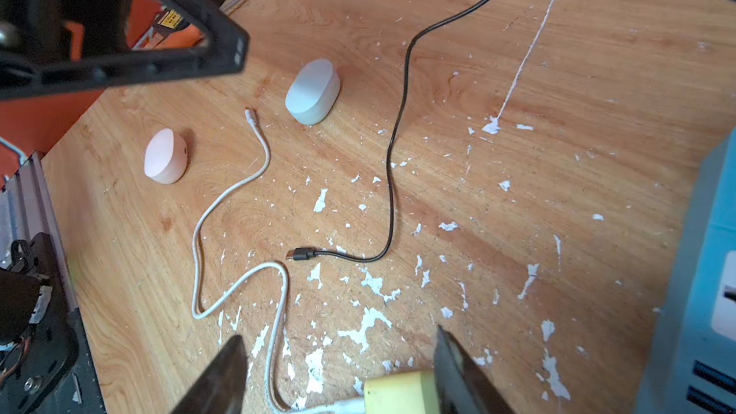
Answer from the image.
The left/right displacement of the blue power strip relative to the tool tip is 14.2 cm to the right.
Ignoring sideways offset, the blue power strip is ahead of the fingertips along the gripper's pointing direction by 1.2 cm.
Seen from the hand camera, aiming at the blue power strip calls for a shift down.
